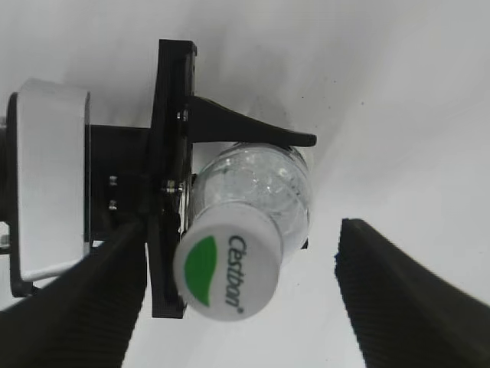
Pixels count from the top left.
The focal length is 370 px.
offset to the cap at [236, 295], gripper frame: Left by 0.1 inches / down by 0.1 inches / back by 0.7 inches
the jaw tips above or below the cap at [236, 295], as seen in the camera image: Above
